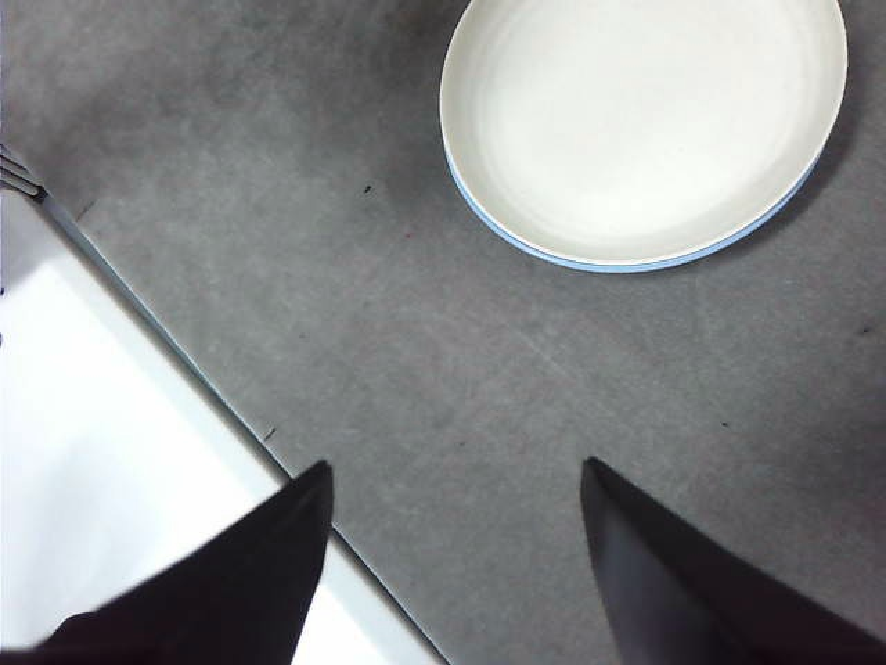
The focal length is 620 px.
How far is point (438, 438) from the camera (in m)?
0.335
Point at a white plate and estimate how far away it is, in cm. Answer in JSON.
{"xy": [644, 125], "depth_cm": 34.2}
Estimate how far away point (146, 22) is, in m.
0.465
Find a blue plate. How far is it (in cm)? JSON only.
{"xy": [623, 265], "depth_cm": 30.9}
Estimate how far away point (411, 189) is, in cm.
37.7
